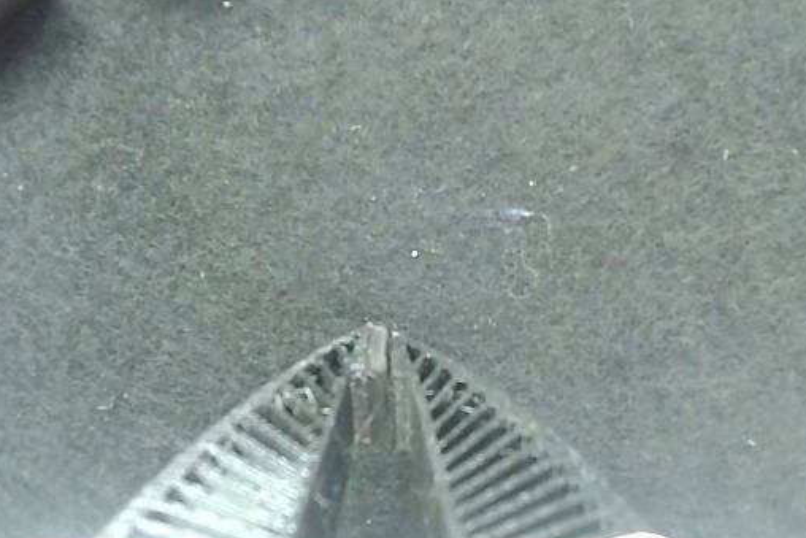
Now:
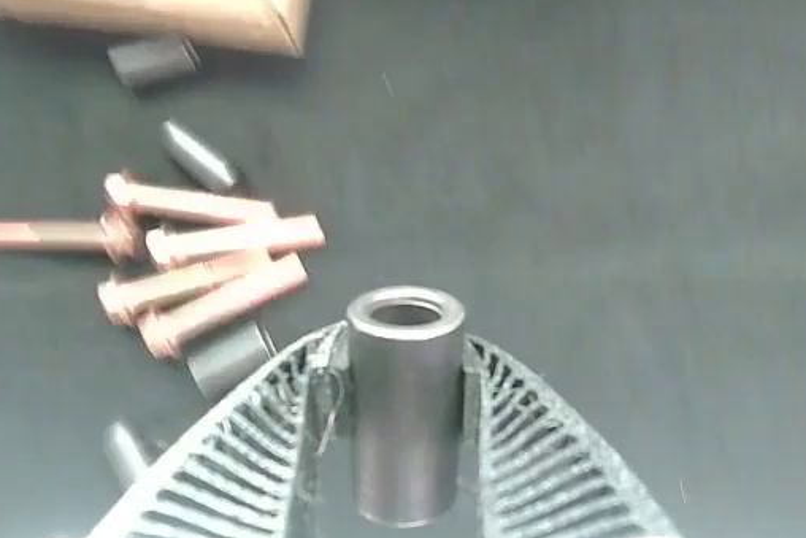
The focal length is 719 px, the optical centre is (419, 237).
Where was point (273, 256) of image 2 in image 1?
out of view
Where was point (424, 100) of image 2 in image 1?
out of view
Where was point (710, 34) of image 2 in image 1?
out of view
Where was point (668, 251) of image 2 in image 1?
out of view
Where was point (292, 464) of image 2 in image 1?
on the gripper
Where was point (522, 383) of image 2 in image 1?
on the gripper
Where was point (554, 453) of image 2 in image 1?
on the gripper
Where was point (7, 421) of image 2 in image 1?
out of view
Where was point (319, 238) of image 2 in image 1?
out of view
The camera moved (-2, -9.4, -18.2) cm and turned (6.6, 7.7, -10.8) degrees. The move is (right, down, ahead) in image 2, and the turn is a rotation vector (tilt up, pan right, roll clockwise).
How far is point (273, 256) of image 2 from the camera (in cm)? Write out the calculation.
Match in image 1: out of view, so can't triangulate
Estimated depth ≈ 33.7 cm
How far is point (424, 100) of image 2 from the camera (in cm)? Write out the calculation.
Match in image 1: out of view, so can't triangulate
Estimated depth ≈ 35.4 cm
